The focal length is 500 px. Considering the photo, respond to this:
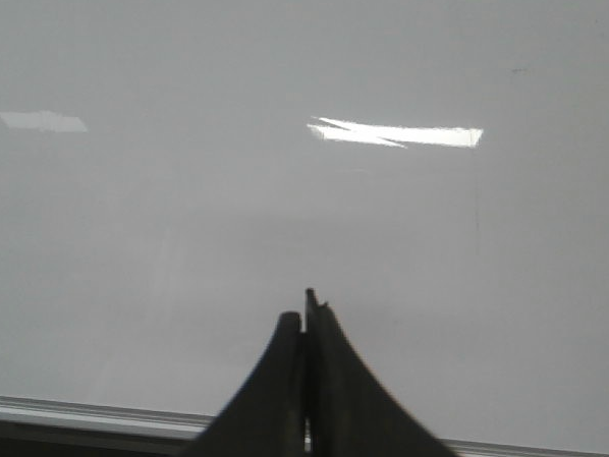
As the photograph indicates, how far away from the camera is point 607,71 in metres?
0.307

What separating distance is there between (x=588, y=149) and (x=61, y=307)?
1.202 ft

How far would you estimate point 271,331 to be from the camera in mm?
343

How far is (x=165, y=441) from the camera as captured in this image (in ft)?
1.217

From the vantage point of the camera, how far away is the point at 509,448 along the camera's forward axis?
1.063ft

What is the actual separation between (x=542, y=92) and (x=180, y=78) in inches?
9.14

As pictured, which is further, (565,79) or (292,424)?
(565,79)

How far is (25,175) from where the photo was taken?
1.155 ft

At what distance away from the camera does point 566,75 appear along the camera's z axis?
30.9cm

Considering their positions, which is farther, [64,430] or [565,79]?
[64,430]

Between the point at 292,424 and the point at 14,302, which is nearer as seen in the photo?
the point at 292,424

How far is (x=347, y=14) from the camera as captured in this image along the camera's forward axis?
31.9cm

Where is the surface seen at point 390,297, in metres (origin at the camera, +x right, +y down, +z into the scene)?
(0.056, 0.045, 0.331)

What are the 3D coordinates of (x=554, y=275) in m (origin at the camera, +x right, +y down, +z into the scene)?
(0.155, 0.029, 0.317)

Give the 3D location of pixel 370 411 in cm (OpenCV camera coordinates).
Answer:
(1.0, 2.7, 7.5)

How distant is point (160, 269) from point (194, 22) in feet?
0.553

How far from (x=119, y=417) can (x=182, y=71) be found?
0.822ft

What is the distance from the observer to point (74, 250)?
35.5cm

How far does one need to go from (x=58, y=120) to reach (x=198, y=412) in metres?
0.226

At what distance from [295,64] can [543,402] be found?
26.7 cm

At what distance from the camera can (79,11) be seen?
0.337 meters

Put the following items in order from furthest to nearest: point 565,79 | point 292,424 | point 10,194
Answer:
point 10,194, point 565,79, point 292,424

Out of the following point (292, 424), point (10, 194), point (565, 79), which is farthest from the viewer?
point (10, 194)
